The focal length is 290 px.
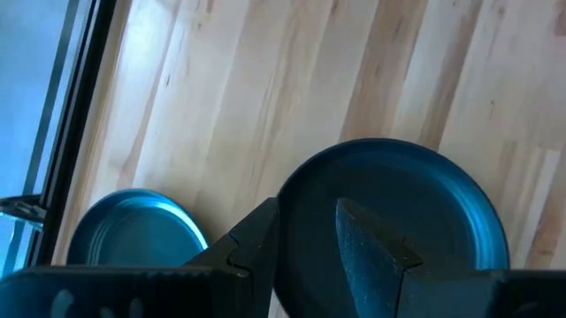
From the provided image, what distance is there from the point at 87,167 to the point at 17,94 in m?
1.859

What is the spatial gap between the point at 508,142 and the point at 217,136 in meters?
0.277

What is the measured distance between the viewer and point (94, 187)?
363 mm

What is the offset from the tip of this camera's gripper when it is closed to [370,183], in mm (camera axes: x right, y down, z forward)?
(69, 1, 156)

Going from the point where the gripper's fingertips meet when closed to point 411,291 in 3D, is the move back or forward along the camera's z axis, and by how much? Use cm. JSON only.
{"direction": "back", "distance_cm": 5.3}

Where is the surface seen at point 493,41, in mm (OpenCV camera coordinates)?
(183, -106, 249)

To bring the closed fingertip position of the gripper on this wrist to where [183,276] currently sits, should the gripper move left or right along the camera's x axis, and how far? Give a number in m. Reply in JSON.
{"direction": "left", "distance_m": 0.022}

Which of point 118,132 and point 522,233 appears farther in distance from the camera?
point 118,132

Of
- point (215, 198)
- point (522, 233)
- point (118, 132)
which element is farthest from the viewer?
point (118, 132)

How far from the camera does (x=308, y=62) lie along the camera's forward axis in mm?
294

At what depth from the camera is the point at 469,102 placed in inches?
9.93

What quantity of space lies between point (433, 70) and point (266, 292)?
0.260 meters

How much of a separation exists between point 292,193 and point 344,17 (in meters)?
0.183

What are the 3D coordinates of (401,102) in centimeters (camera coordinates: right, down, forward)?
(11.0, -5.5, 26.7)

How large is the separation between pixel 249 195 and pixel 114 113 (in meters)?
0.209

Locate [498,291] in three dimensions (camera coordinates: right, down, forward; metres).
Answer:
(0.028, 0.017, 0.037)

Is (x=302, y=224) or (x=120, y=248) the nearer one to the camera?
(x=302, y=224)

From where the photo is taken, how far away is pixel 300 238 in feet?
0.916

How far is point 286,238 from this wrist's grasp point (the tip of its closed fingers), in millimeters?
178

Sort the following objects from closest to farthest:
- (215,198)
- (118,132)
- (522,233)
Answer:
(522,233), (215,198), (118,132)

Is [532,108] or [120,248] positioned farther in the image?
[120,248]

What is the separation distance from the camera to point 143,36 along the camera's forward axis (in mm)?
351

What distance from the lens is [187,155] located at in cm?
32.8

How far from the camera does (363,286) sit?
0.080m

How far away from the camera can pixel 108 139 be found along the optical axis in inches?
14.17

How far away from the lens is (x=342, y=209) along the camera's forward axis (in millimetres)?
95

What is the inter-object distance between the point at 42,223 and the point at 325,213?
353mm
